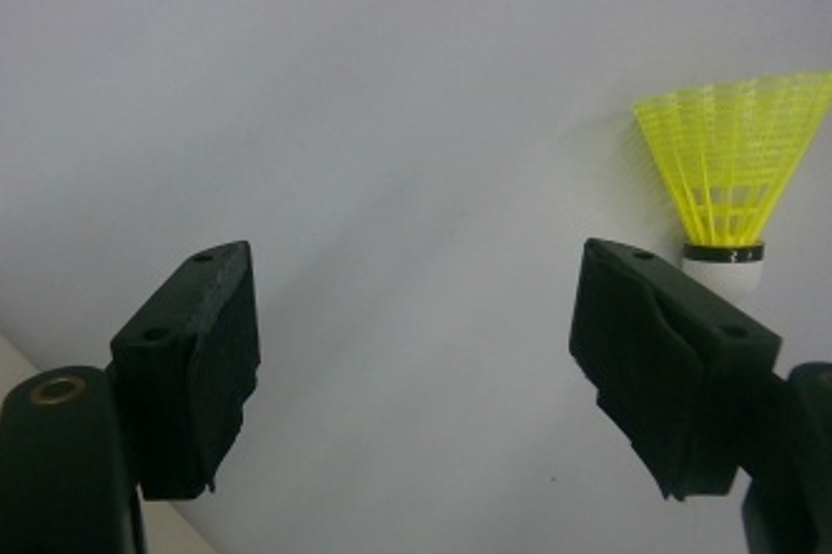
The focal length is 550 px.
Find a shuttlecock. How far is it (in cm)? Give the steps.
Pixel: (728, 131)
Endpoints: (640, 124), (785, 186)
Span in the image = √((785 - 640)² + (186 - 124)²) = 158 px
Real span ≈ 5.4 cm
Depth = focal length · real span / span in the image = 550 · 5.4 / 158 = 18.8 cm
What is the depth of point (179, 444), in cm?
7.7
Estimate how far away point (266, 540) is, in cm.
20.4
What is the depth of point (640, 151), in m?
0.23
